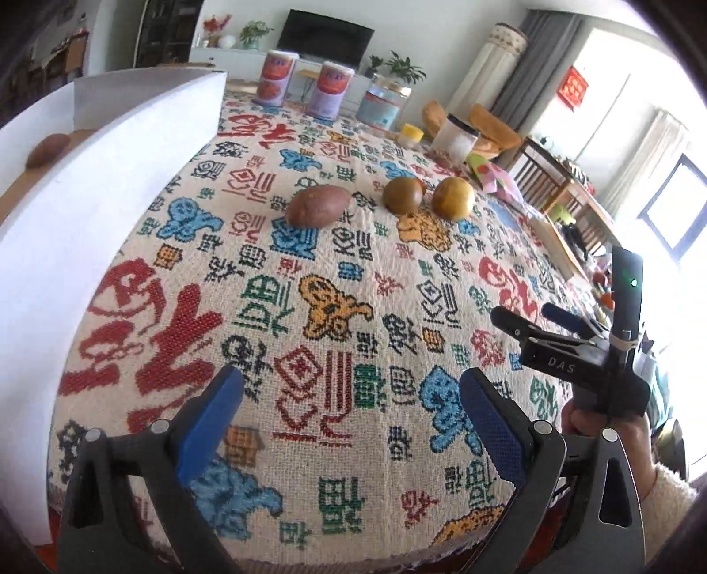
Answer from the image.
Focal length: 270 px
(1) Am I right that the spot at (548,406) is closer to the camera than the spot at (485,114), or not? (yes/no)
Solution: yes
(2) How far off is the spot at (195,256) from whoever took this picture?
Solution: approximately 18.6 centimetres
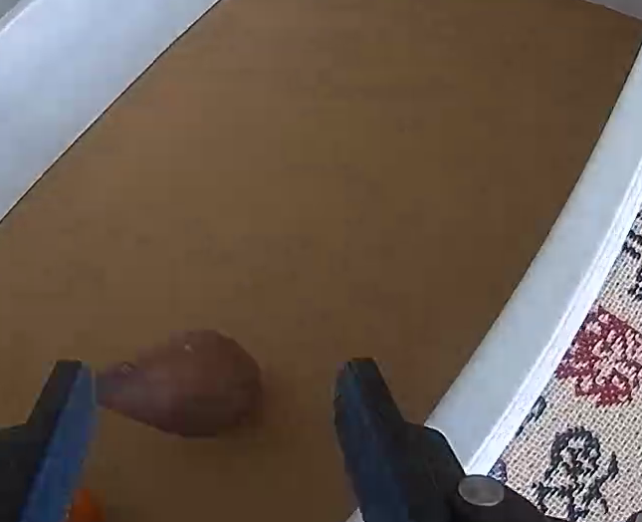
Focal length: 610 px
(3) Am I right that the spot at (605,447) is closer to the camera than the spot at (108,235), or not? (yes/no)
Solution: yes
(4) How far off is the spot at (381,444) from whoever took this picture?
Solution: approximately 9.1 centimetres
